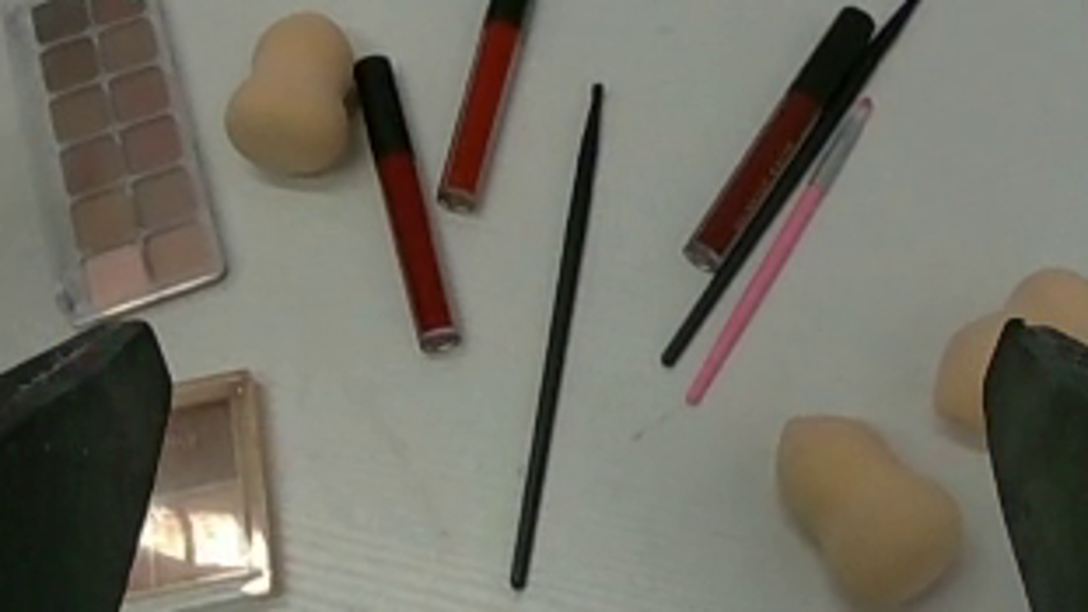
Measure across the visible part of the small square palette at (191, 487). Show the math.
Real span: about 6.5 cm
Edges: (183, 383), (202, 609)
Span in pixels = sqrt((202 - 183)^2 + (609 - 383)^2) = 227 px
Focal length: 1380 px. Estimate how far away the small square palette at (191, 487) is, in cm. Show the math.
Depth = focal length * real span / span in pixels = 1380 * 6.5 / 227 = 39.5 cm
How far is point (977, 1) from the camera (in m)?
0.465
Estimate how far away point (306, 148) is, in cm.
43.0
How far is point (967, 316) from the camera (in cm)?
41.3
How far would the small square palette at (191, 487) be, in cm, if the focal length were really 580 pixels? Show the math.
Depth = focal length * real span / span in pixels = 580 * 6.5 / 227 = 16.6 cm
